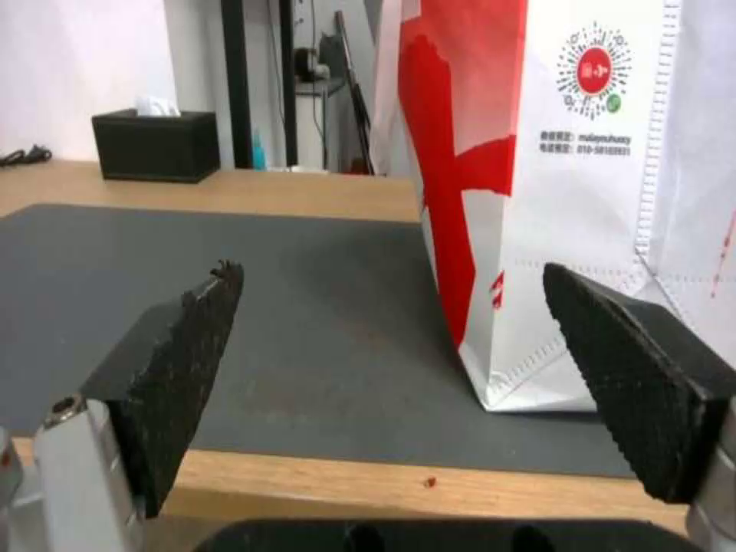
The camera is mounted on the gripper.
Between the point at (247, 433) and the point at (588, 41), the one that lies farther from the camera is the point at (247, 433).
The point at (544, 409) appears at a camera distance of 12.0 in.
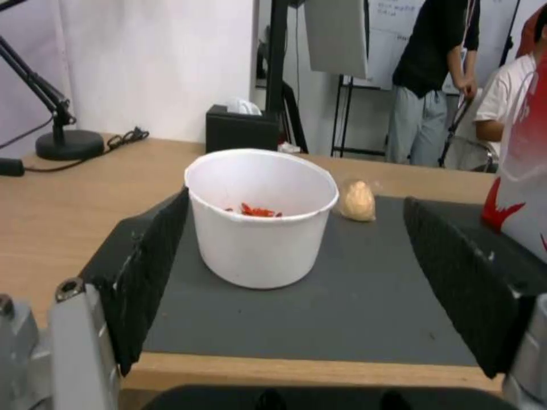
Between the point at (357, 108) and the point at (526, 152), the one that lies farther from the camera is the point at (357, 108).
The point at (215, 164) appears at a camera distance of 18.9 in.
